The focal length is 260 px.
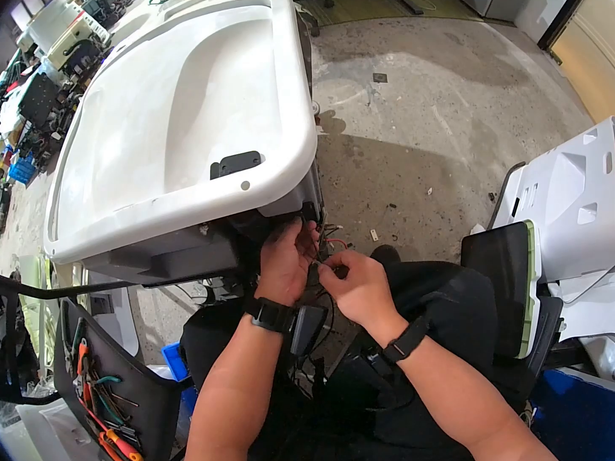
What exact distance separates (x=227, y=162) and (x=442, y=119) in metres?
1.00

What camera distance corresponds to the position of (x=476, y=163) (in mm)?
844

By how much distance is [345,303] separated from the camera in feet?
0.99

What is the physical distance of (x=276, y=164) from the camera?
200mm

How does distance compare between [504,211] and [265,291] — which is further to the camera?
[504,211]

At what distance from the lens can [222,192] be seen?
19.9cm

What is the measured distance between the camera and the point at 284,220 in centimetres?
39.4

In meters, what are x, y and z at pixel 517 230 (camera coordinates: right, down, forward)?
(0.527, -0.004, 0.506)

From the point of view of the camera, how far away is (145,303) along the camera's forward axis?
0.85m

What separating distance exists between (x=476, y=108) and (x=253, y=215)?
1127 mm

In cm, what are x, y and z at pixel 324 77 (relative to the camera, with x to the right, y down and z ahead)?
(5.4, -66.7, 100.5)

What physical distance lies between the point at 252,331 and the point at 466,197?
2.819 ft

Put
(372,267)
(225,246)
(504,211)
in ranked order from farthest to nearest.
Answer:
(504,211), (225,246), (372,267)

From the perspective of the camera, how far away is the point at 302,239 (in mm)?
398

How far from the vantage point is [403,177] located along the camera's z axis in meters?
0.86

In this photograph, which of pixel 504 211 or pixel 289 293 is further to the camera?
pixel 504 211

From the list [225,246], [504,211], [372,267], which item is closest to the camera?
[372,267]

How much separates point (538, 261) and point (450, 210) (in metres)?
0.40

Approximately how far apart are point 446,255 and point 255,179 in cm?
78.7

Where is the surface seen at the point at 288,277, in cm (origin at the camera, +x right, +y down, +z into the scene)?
(-2.5, 5.9, 33.0)

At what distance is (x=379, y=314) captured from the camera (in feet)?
0.92

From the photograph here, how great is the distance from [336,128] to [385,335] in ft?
2.73

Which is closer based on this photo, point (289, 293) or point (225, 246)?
point (289, 293)
